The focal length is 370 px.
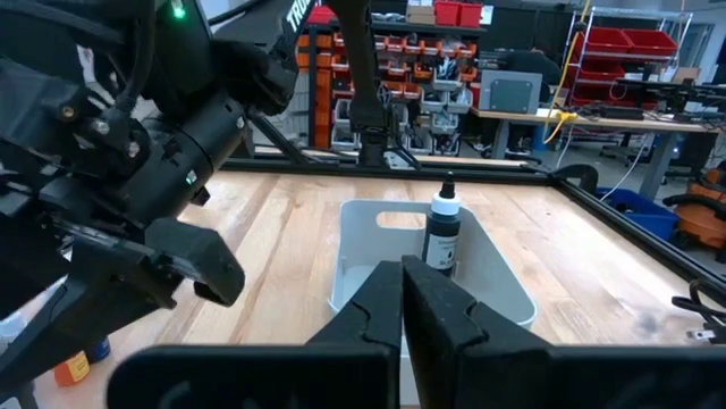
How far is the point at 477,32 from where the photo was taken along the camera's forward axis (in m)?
1.972

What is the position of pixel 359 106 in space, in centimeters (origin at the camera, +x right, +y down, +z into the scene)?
(-1.1, -17.8, 65.0)

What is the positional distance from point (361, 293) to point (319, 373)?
4.4cm

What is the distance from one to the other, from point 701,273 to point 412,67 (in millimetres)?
1891

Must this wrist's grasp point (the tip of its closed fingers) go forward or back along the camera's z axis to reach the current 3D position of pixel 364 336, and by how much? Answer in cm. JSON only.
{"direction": "back", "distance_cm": 4.8}

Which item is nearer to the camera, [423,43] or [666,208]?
[423,43]

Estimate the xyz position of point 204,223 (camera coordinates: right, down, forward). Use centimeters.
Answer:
(-21.7, 2.2, 49.8)

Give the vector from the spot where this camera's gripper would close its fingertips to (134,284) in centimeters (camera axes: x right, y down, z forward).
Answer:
(-12.7, 2.0, 7.6)

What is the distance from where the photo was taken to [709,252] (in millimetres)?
2205

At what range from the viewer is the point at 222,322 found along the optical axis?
326 mm

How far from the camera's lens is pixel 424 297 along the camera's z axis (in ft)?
0.250

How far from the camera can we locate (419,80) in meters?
2.096

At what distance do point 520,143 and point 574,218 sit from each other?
10.066 feet

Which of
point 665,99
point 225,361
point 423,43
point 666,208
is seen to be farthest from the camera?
point 665,99

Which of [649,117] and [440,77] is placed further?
[649,117]

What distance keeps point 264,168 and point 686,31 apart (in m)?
5.087

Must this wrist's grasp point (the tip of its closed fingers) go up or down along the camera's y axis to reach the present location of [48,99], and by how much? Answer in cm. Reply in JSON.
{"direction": "up", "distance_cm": 6.1}

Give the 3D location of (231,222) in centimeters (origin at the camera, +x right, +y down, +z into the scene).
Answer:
(-18.3, 2.0, 50.7)

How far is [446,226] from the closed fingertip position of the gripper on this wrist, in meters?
0.271

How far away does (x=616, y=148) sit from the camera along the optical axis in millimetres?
3862

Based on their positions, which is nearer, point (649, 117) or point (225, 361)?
point (225, 361)

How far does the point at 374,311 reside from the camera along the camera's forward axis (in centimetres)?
7.0

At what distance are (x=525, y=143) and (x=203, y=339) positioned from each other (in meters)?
3.563

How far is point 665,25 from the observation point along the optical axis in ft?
12.860

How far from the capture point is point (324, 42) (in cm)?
227.6

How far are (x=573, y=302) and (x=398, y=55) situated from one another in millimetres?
1931

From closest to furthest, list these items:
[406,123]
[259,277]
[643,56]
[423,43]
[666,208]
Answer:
[259,277]
[423,43]
[406,123]
[666,208]
[643,56]
